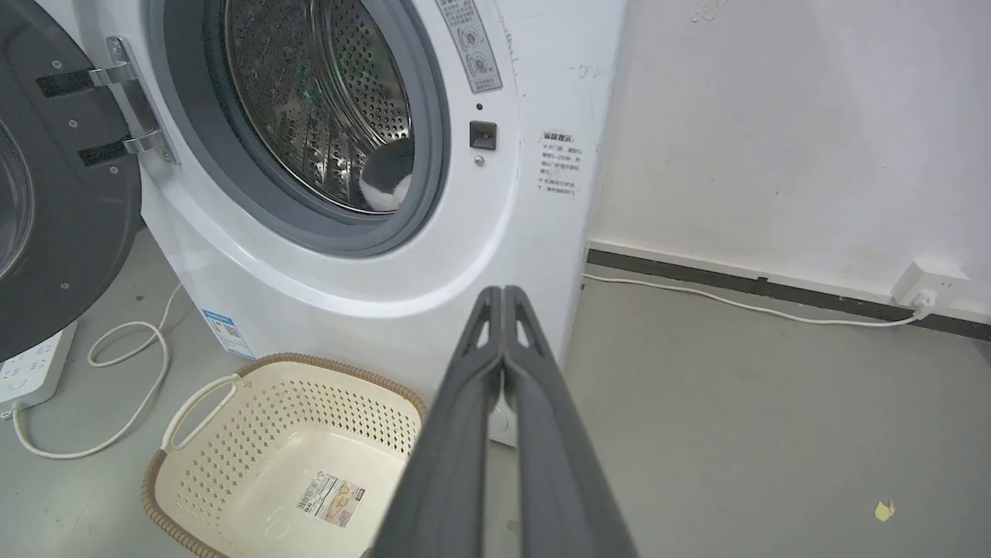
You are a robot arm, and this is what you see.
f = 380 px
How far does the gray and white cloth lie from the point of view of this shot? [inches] 23.0 inches.
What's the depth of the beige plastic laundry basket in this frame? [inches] 22.9 inches.
